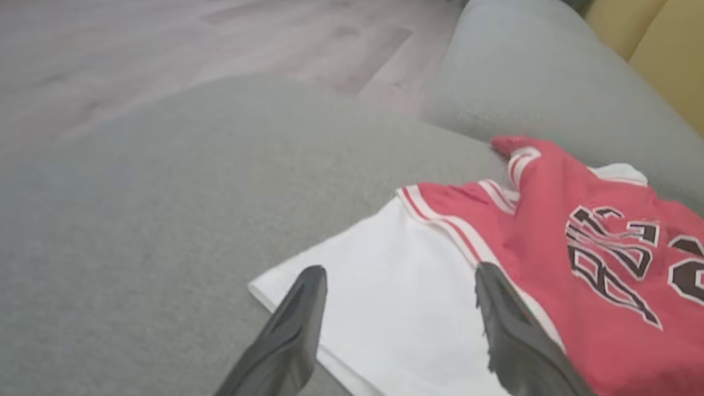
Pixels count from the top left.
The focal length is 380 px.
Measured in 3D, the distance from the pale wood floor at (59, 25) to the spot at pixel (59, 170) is 55.1 inches.
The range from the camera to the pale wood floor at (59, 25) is 52.0 inches.
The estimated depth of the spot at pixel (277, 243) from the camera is 8.4 inches.
